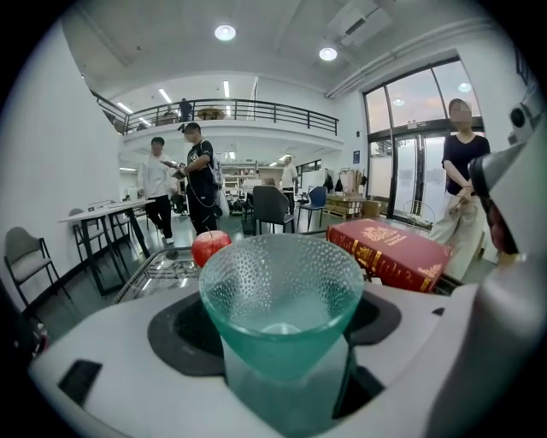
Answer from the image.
Query: Less than 0.1 metres from the camera: is that where the surface at (385, 237) is? Answer yes or no.
Result: no
Query: Less than 2.1 metres from the camera: is that where the surface at (364, 160) is? Answer yes or no.
Result: no
Query: Less than 5 metres from the camera: is that where the surface at (221, 122) is? Answer yes or no.
Result: yes
Query: Less than 6 metres from the camera: is that where the surface at (308, 118) is? Answer yes or no.
Result: yes
Query: Less than 6 metres from the camera: is that where the surface at (336, 201) is? Answer yes or no.
Result: yes
